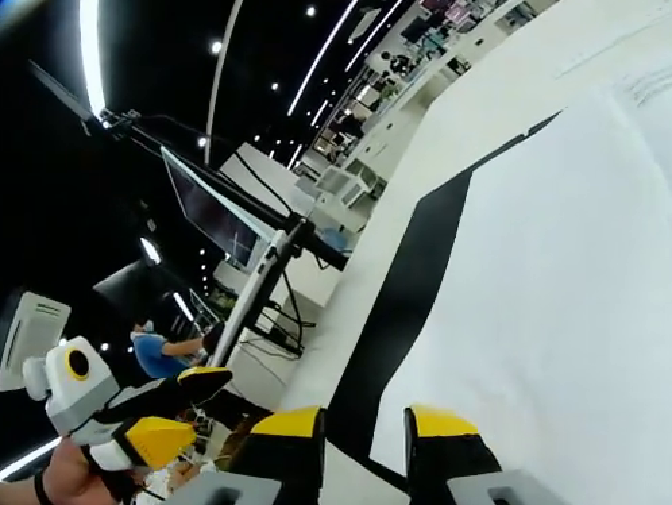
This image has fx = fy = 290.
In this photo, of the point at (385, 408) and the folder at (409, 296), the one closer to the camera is the point at (385, 408).
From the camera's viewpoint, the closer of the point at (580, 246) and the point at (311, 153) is the point at (580, 246).
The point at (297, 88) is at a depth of 494 centimetres.
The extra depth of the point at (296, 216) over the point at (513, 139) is 34 centimetres.
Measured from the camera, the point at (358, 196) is 319 centimetres away.
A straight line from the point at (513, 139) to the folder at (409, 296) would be 20 centimetres long.
